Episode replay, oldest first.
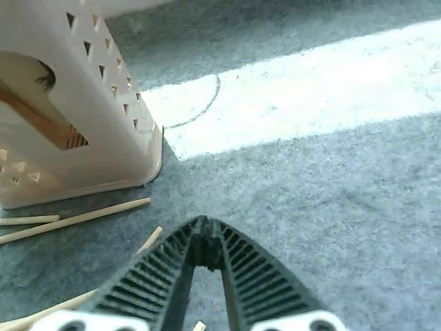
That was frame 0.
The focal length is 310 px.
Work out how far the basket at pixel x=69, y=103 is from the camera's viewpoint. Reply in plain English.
In this image, the depth of the basket at pixel x=69, y=103 is roughly 17.1cm.

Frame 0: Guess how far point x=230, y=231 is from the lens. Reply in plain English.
From the lens, point x=230, y=231 is about 11.8cm away.

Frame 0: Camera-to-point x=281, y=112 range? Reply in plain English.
The camera's distance to point x=281, y=112 comes out to 26.6cm.

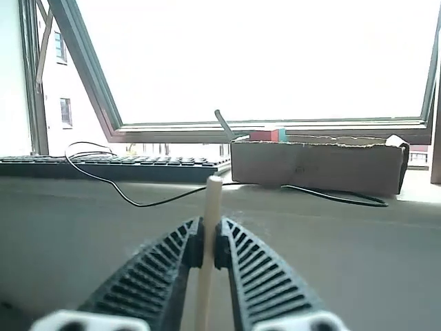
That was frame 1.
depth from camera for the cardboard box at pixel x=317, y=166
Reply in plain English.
The distance from the camera to the cardboard box at pixel x=317, y=166 is 33.6cm.

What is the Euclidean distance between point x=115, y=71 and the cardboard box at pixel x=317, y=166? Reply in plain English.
Going straight from point x=115, y=71 to the cardboard box at pixel x=317, y=166 covers 68.2cm.

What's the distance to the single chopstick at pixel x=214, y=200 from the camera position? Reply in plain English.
The picture puts the single chopstick at pixel x=214, y=200 at a depth of 12.7cm.

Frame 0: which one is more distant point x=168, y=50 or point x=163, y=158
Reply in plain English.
Out of point x=168, y=50 and point x=163, y=158, the one further from the camera is point x=168, y=50.

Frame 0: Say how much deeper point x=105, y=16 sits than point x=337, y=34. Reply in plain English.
The distance from the camera to point x=105, y=16 minus the distance to point x=337, y=34 comes out to 8.9cm.

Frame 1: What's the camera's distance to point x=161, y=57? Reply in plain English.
The camera depth at point x=161, y=57 is 77.0cm.

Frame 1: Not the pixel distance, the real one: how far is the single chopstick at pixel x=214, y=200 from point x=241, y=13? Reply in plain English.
The single chopstick at pixel x=214, y=200 and point x=241, y=13 sit about 63.5cm from each other.

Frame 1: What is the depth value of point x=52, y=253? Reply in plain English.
The picture puts point x=52, y=253 at a depth of 54.4cm.

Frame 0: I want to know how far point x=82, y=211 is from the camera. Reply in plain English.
The camera sees point x=82, y=211 at a depth of 24.5cm.

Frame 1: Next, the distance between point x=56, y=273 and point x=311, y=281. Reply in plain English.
Straight-line distance, point x=56, y=273 to point x=311, y=281: 44.1cm.

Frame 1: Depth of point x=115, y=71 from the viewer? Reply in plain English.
The distance between the lens and point x=115, y=71 is 83.0cm.

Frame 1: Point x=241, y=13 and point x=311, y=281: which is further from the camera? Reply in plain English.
Of point x=241, y=13 and point x=311, y=281, the camera is farther from point x=241, y=13.

